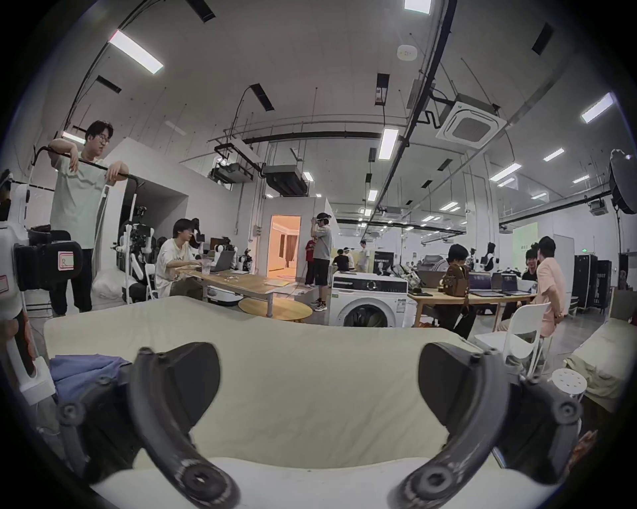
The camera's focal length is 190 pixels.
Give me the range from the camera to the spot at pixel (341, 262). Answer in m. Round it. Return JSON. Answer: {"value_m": 6.1}
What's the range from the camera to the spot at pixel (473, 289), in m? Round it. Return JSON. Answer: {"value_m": 1.4}
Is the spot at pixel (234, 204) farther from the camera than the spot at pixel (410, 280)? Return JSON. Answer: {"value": true}
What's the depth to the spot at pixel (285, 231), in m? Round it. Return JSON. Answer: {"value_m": 6.9}
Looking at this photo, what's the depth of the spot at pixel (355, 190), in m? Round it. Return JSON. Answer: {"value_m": 8.6}
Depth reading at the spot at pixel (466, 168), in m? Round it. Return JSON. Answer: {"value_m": 5.0}
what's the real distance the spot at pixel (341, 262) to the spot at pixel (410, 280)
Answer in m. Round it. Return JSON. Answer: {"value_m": 4.6}
